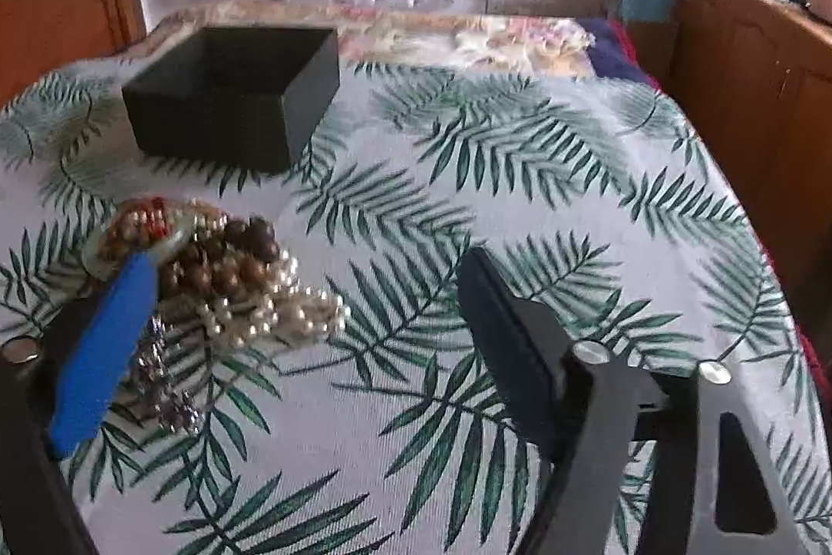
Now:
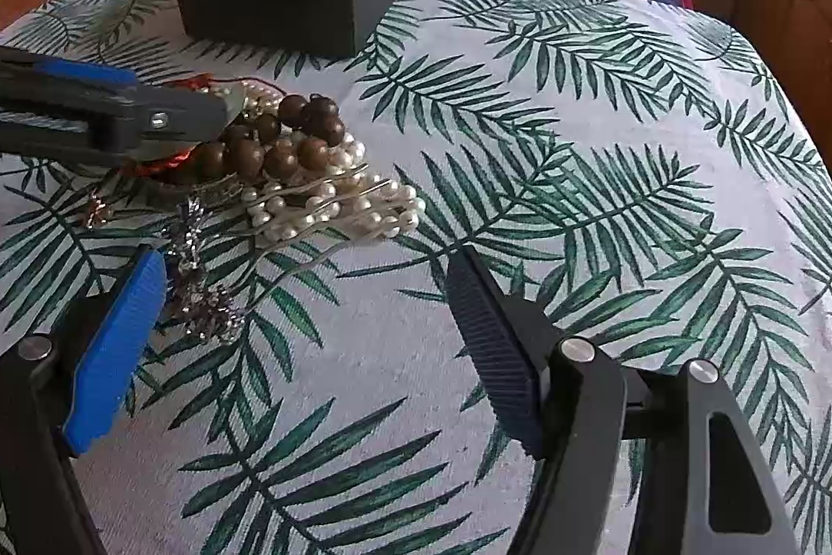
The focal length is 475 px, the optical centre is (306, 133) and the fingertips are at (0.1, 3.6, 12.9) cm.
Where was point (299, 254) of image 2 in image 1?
[248, 358]
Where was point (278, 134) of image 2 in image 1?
[224, 253]
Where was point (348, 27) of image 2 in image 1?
[283, 148]
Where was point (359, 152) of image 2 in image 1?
[293, 268]
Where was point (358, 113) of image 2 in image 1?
[293, 226]
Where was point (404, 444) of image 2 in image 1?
[340, 505]
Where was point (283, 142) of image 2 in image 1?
[228, 261]
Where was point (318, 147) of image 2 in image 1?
[257, 267]
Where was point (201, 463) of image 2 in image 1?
[181, 526]
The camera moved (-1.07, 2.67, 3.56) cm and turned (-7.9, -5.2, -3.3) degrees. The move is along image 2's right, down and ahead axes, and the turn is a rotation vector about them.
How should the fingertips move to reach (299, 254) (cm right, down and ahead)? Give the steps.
In image 1: (248, 358)
Lens distortion: too large to triangulate
Depth by eye ≈ 17.5 cm
Right of the camera ≈ -0.2 cm
Down from the camera ≈ 4.6 cm
Offset = (right, down, depth) - fingertips = (-0.2, 4.6, 17.5) - (0.1, 3.6, 12.9) = (-0.3, 1.0, 4.6) cm
Between the fingers? no
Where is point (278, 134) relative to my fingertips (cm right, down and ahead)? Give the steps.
In image 1: (224, 253)
Lens distortion: too large to triangulate
Depth by eye ≈ 21.6 cm
Right of the camera = (x - centre x) * depth / focal length = (278 - 306) * 21.6 / 475 = -1.3 cm
Down from the camera = (y - centre y) * depth / focal length = (134 - 133) * 21.6 / 475 = 0.0 cm
Offset = (right, down, depth) - fingertips = (-1.3, 0.0, 21.6) - (0.1, 3.6, 12.9) = (-1.4, -3.6, 8.7) cm
Between the fingers? no
